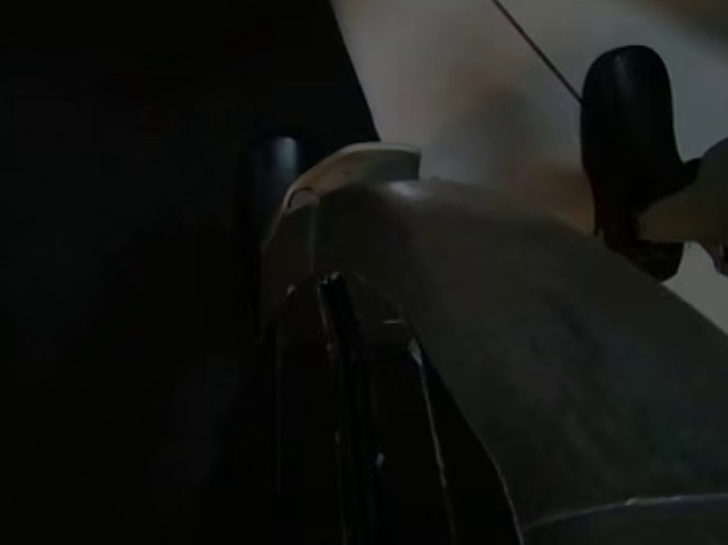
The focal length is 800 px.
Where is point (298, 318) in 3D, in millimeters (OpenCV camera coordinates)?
(-8, 5, 94)

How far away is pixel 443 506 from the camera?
0.071 metres

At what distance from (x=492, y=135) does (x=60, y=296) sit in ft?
1.191

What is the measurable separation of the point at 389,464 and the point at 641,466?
47 millimetres

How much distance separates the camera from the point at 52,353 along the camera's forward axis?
0.590m

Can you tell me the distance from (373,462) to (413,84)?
0.581 metres

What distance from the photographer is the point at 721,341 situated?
13.8cm

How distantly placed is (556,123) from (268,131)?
236mm

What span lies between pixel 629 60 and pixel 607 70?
15 millimetres

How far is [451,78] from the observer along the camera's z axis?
0.635m

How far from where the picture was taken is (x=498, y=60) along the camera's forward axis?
640 mm

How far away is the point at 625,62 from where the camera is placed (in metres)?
0.570

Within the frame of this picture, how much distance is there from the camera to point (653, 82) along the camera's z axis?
573 millimetres

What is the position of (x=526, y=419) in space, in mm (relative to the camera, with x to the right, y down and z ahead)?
(22, 20, 113)

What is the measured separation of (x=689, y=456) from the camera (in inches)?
4.29

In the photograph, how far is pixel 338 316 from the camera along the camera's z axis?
0.094 metres

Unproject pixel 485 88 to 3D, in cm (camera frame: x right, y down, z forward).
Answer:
(9.5, -14.8, 64.3)

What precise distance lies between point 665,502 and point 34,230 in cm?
54.7
